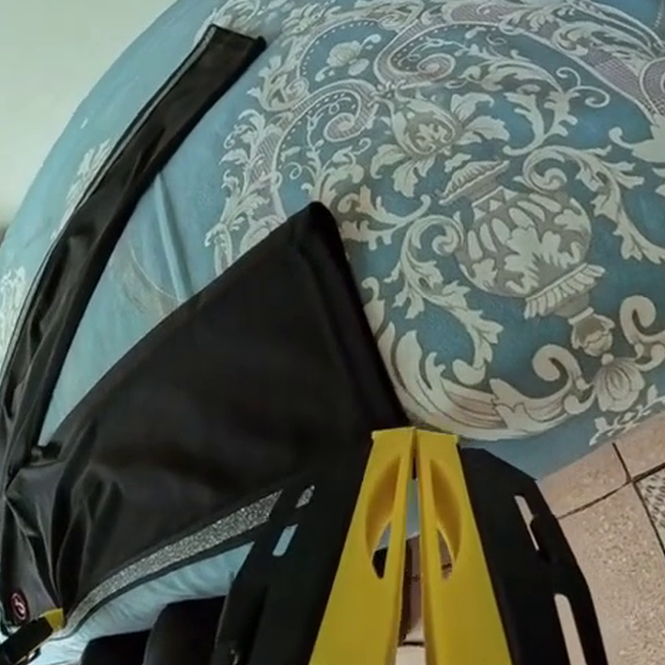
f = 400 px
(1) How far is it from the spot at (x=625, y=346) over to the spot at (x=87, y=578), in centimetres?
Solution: 61.8
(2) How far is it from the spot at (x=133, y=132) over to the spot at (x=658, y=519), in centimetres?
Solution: 116.9
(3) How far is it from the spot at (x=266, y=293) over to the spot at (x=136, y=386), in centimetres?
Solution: 19.2
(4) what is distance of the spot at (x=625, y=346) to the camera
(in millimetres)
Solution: 183
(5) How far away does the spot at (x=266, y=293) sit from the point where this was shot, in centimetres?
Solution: 31.1
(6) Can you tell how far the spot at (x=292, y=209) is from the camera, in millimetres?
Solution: 342
